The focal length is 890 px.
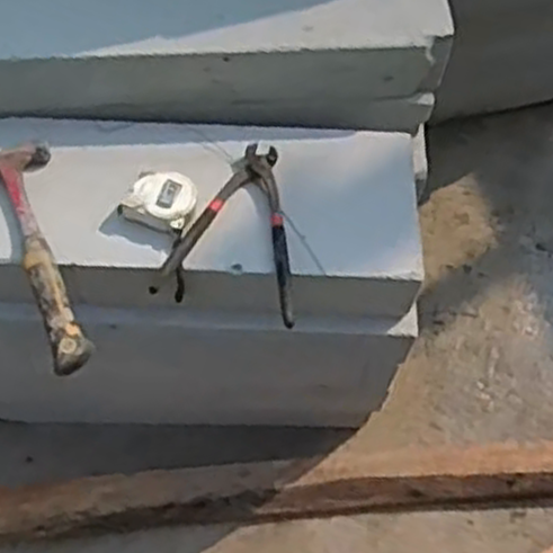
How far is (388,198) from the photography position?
1.03 meters

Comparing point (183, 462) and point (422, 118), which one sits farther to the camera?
point (183, 462)

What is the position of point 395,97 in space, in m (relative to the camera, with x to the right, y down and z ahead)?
(0.146, -0.220, 1.084)

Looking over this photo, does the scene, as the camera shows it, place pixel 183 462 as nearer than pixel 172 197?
No

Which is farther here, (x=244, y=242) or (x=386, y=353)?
(x=386, y=353)

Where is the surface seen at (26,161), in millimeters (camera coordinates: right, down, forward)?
(-289, -132, 1005)

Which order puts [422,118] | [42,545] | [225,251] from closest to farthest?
[225,251] → [422,118] → [42,545]

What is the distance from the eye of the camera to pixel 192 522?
52.47 inches

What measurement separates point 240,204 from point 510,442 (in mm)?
658

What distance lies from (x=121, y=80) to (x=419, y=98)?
0.37m

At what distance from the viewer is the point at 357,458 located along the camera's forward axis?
1403 mm

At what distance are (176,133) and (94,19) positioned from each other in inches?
7.22

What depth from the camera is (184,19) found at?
3.557 feet

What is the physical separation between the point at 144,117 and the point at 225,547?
0.65 metres

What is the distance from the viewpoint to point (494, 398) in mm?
1506

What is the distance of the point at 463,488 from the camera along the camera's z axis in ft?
4.53

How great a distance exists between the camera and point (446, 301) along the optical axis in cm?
157.0

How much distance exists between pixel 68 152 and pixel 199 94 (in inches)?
6.73

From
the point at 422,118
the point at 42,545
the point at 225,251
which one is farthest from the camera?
the point at 42,545

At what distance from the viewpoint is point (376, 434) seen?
1448mm

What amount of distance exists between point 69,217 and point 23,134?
0.12 meters

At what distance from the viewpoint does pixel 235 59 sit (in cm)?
101.4

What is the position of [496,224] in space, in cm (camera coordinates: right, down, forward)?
(40.3, -9.7, 166.2)
